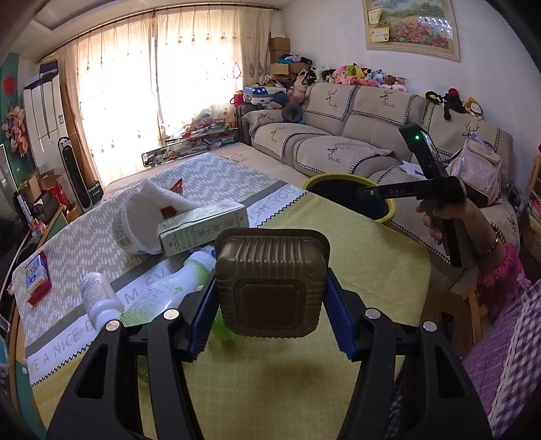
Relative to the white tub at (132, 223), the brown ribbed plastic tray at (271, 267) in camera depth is closer.
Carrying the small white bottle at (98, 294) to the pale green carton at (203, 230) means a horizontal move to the right in the frame.
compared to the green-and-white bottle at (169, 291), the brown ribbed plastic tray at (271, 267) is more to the right in this shot.
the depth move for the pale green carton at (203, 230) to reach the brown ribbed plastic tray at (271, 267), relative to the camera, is closer
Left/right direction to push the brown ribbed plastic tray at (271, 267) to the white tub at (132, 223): left.
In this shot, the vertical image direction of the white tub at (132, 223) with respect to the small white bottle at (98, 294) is up.
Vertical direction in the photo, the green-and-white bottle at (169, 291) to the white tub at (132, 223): up.
